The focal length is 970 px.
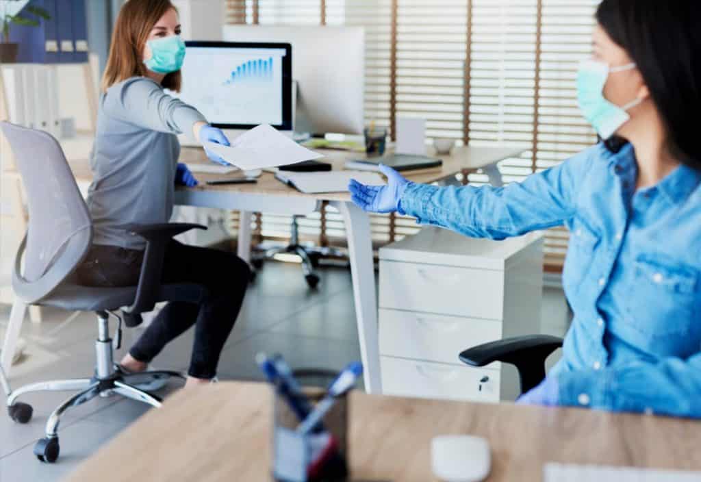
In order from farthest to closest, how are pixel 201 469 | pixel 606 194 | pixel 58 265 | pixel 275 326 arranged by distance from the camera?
pixel 275 326 → pixel 58 265 → pixel 606 194 → pixel 201 469

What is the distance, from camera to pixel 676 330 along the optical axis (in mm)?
1530

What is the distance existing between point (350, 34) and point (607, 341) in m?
2.52

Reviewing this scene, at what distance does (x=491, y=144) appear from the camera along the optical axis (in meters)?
5.43

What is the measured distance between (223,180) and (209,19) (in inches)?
81.7

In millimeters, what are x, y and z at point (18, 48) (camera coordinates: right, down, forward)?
(-1657, -962, 4848)

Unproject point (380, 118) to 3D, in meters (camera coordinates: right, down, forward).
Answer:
(0.17, -0.72, 5.65)

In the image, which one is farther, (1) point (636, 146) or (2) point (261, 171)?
(2) point (261, 171)

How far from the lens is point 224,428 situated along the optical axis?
3.99ft

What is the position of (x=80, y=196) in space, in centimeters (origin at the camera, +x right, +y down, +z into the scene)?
(-78, -13, 279)

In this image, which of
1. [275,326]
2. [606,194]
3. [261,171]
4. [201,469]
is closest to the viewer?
[201,469]

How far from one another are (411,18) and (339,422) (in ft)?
15.4

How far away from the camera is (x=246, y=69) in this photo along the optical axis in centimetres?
371

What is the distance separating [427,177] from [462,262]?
471mm

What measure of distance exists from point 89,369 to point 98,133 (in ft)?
3.58

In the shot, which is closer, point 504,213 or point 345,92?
point 504,213

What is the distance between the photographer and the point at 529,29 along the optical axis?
17.3ft

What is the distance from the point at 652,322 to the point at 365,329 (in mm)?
1623

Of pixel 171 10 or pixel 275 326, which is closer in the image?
pixel 171 10

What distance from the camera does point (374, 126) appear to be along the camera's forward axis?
157 inches

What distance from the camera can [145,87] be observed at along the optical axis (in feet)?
9.37

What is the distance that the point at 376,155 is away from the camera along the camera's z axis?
392 cm

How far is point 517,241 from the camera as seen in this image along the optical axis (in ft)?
10.9
